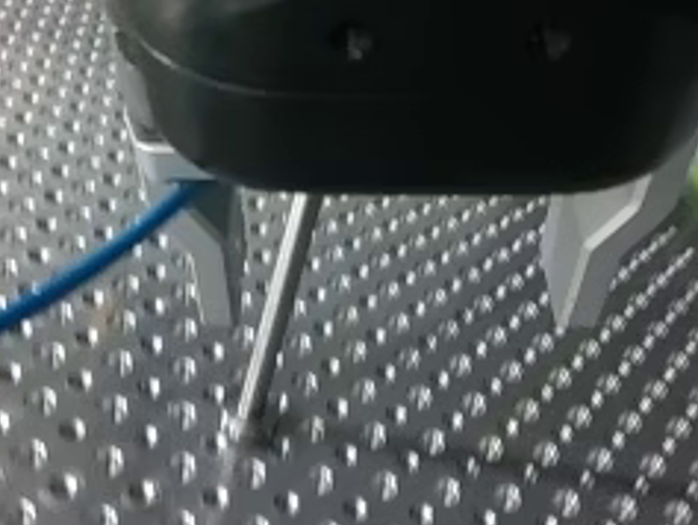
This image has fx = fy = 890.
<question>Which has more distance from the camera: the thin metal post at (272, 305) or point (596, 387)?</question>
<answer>Point (596, 387), by depth.</answer>
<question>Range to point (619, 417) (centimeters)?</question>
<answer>32.3 cm, roughly.</answer>
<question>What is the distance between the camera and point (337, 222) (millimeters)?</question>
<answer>The depth is 381 mm.</answer>
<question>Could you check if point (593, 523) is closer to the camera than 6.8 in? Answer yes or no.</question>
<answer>No</answer>
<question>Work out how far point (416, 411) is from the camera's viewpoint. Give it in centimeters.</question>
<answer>Depth: 29.5 cm.</answer>
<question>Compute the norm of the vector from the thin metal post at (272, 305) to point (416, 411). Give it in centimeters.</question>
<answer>I'd say 7.7 cm.</answer>
